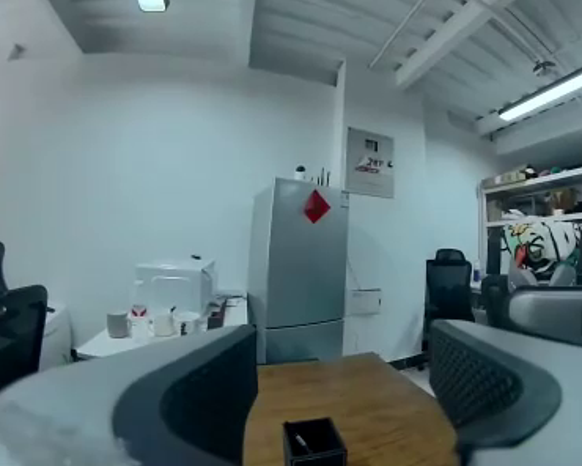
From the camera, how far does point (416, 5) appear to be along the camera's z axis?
1038mm

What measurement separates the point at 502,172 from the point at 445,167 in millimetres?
1192

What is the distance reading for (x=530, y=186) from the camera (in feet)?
5.365

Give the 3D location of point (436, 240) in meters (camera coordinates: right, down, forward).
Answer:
(1.463, 0.104, 2.127)

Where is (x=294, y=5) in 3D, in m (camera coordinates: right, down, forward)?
(-0.048, -1.642, 1.286)

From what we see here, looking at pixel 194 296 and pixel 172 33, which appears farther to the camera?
pixel 172 33

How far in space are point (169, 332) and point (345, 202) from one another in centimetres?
113.2

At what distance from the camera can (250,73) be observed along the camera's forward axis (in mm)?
1832

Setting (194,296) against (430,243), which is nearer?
(194,296)

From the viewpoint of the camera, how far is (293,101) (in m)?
1.887

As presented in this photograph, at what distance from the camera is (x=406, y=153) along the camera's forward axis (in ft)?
6.040

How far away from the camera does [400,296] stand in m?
1.803

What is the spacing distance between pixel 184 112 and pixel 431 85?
237.5cm

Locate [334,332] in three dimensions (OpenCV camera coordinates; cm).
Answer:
(24.6, 61.3, 139.3)

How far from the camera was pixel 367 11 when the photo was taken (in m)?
1.224

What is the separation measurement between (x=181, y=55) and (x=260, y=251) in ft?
6.102

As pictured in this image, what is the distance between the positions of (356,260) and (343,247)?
15.16 inches

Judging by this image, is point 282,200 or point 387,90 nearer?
point 282,200

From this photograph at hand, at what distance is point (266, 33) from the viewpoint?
160.6 cm

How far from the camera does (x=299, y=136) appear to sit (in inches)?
74.46

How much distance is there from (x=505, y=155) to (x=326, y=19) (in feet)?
9.381
